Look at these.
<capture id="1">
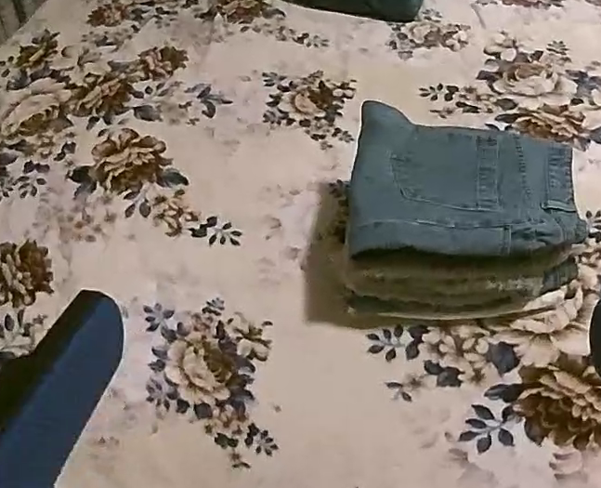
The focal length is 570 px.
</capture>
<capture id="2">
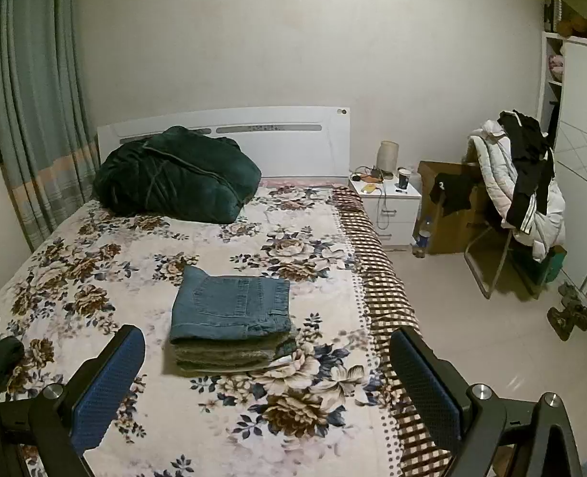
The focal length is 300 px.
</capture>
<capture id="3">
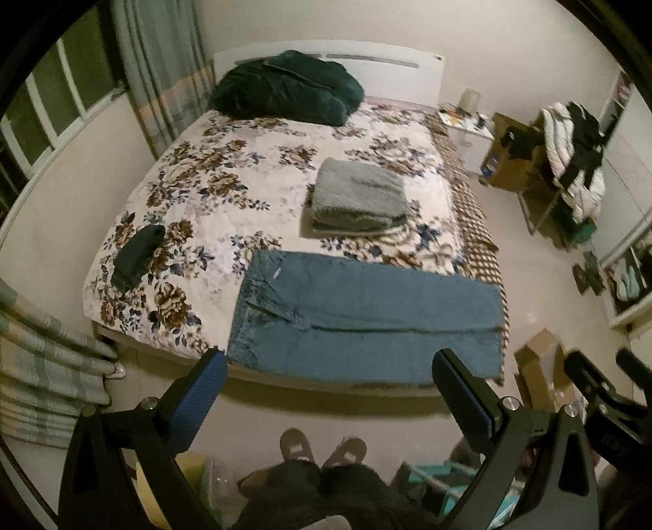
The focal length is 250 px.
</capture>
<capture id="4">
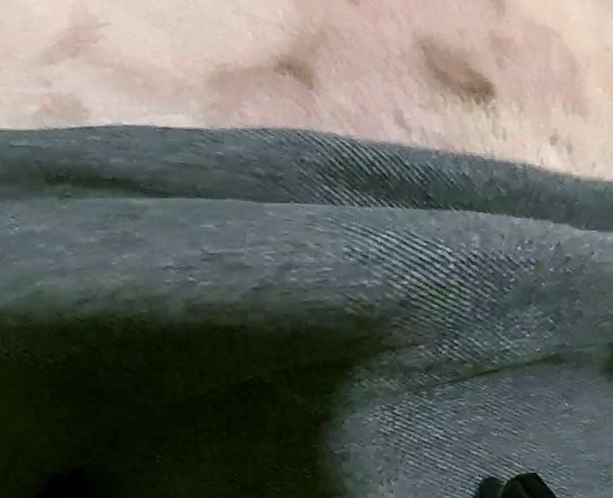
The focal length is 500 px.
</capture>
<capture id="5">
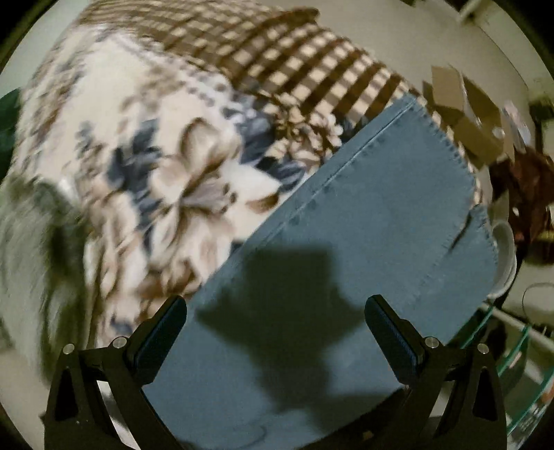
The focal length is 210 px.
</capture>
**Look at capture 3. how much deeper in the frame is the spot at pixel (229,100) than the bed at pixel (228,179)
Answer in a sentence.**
It's 17.7 centimeters farther away.

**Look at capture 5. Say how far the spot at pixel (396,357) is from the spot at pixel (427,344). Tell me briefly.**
Somewhere around 1.7 centimeters.

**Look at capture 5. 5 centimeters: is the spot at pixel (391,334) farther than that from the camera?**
Yes.

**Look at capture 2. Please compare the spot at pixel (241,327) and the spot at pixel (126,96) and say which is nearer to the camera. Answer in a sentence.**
It looks like the spot at pixel (241,327) is nearer.

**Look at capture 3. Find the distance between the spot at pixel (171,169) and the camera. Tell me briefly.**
94.8 centimeters.

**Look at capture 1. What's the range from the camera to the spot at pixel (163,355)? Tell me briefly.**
Roughly 73.2 centimeters from the viewpoint.

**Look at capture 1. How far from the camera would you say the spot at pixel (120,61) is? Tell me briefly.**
Roughly 113.1 centimeters.

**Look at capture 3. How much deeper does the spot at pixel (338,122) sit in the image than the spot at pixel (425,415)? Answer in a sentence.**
I'd say 19.1 centimeters.

